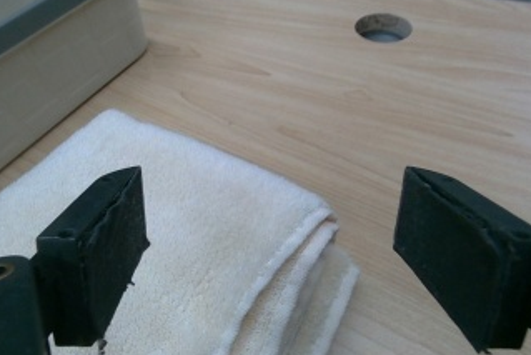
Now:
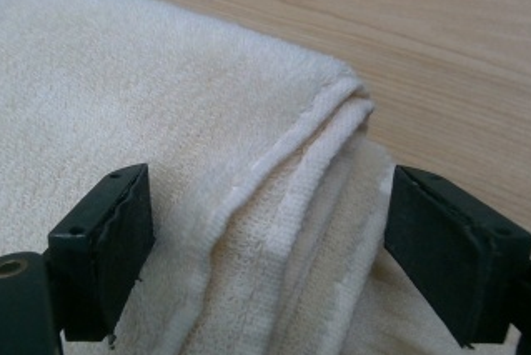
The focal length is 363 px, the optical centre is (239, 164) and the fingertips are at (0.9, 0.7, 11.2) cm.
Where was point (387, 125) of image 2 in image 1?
[351, 234]
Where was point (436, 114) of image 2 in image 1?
[385, 228]
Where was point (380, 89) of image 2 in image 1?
[348, 206]
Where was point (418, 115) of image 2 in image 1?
[373, 228]
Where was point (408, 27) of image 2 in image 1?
[370, 161]
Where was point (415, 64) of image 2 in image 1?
[373, 190]
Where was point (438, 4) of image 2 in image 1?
[391, 146]
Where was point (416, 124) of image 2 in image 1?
[372, 234]
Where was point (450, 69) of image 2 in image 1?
[396, 196]
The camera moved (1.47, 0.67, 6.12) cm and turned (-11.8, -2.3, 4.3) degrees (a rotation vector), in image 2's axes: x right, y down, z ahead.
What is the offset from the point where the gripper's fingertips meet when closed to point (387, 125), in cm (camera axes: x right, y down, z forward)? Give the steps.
Same point in image 1: (351, 234)
Lens distortion: small
Corrected for the turn = (351, 234) rotated by (11.8, 2.3, -4.3) degrees = (367, 150)
Disparity in y = 150 - 125 = 25 px
Pixels from centre = 150 - 164 = -14 px
Depth = (focal length × move down - pixels from centre × move ahead) / disparity = (363 × 0.67 - (-14) × 6.12) / 25 = (243.21 - (-85.68)) / 25 = 328.89 / 25 = 13.2 cm
Right of the camera = (x - centre x) × depth / focal length = (387 - 239) × 13.2 / 363 = 5.4 cm
Down from the camera = (y - centre y) × depth / focal length = (125 - 164) × 13.2 / 363 = -1.4 cm
Offset = (right, down, depth) - fingertips = (5.4, -1.4, 13.2) - (0.9, 0.7, 11.2) = (4.5, -2.1, 2.0) cm
If I closed now, would that point be between the fingertips? no
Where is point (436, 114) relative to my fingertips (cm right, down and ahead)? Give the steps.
Same point in image 1: (385, 228)
Lens distortion: small
Corrected for the turn = (385, 228) rotated by (11.8, 2.3, -4.3) degrees = (402, 141)
Disparity in x = 402 - 436 = -34 px
Pixels from centre = 402 - 239 = 163 px
Depth = (focal length × move right - pixels from centre × move ahead) / disparity = (363 × 1.47 - 163 × 6.12) / (-34) = (533.61 - 997.56) / (-34) = -463.95 / (-34) = 13.6 cm
Right of the camera = (x - centre x) × depth / focal length = (436 - 239) × 13.6 / 363 = 7.4 cm
Down from the camera = (y - centre y) × depth / focal length = (114 - 164) × 13.6 / 363 = -1.9 cm
Offset = (right, down, depth) - fingertips = (7.4, -1.9, 13.6) - (0.9, 0.7, 11.2) = (6.5, -2.6, 2.4) cm
If I closed now, would that point be between the fingertips? no
